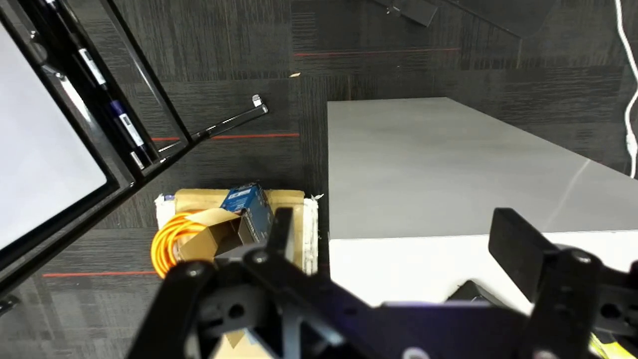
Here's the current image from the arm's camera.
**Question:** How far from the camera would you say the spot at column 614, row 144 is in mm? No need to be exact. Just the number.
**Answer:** 1423

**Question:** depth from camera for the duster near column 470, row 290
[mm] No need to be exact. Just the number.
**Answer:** 412

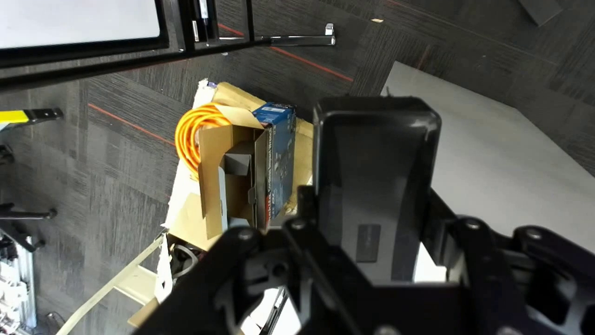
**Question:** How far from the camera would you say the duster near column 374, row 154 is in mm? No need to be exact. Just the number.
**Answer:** 138

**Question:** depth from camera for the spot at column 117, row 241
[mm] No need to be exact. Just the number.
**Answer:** 2003

